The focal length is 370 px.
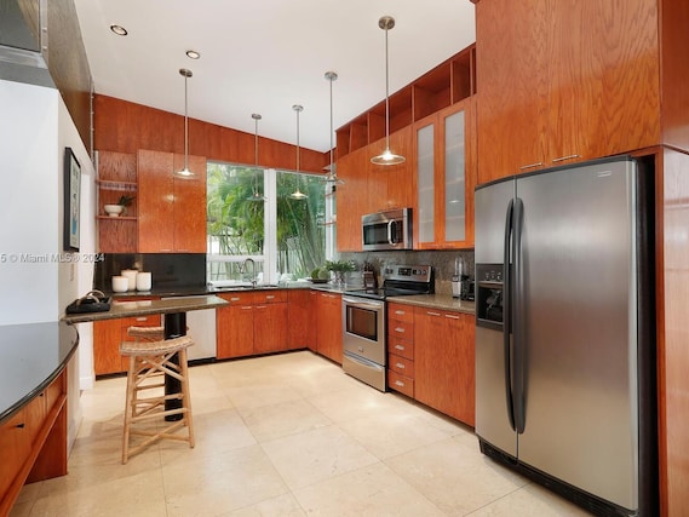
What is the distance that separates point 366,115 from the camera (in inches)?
173

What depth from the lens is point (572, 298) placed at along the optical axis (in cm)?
183

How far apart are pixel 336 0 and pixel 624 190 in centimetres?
213

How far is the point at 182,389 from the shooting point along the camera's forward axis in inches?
105

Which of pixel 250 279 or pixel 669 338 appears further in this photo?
pixel 250 279

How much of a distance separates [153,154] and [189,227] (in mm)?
906

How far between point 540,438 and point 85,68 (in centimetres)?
458

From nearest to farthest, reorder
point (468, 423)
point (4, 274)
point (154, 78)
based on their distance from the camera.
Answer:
point (4, 274) < point (468, 423) < point (154, 78)

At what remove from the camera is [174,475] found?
2165 millimetres

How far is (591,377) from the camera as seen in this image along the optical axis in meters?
1.78

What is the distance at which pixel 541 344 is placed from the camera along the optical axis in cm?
195

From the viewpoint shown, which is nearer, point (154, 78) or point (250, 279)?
point (154, 78)

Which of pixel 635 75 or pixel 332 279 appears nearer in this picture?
pixel 635 75

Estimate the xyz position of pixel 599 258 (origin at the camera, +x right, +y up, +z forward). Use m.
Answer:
(1.18, 0.00, 1.74)

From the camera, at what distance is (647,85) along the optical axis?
1685 millimetres

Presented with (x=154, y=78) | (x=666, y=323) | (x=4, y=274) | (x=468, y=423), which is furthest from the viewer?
(x=154, y=78)

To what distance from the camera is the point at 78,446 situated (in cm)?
249

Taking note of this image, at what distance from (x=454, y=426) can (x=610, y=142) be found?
211 cm

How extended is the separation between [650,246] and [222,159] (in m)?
4.56

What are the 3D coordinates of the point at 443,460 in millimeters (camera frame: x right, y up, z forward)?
(617, -1257, 2336)

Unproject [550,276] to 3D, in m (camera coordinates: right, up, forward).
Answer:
(1.04, -0.09, 1.91)

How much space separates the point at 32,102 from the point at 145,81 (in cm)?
199

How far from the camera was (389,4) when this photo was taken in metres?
2.55
